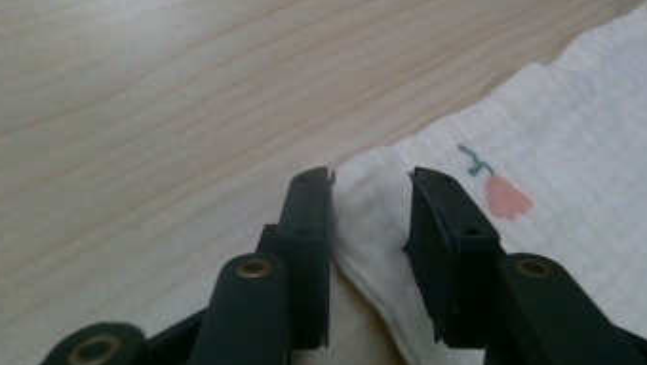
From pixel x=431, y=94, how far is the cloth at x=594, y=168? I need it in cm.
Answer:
5.9
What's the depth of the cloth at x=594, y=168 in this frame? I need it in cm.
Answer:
13.3
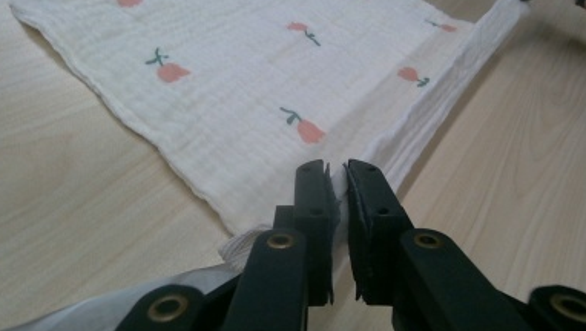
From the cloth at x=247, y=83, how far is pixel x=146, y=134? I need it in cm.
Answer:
6.5
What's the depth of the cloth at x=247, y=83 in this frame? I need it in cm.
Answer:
19.6
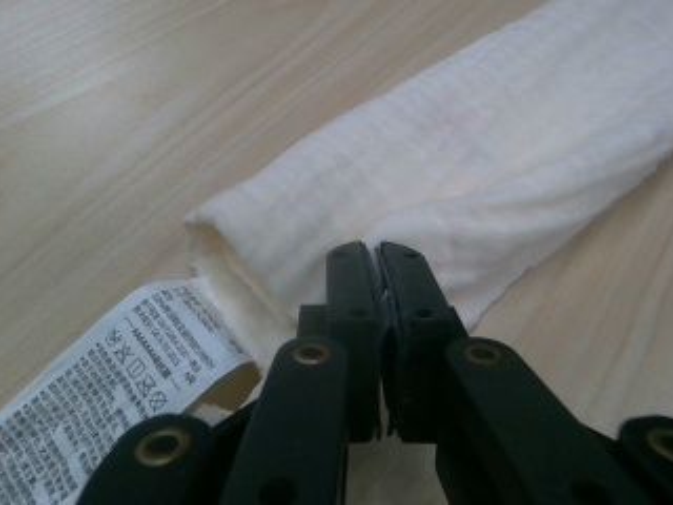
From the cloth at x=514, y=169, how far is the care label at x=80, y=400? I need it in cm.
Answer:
13.1
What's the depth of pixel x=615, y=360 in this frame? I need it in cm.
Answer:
11.6
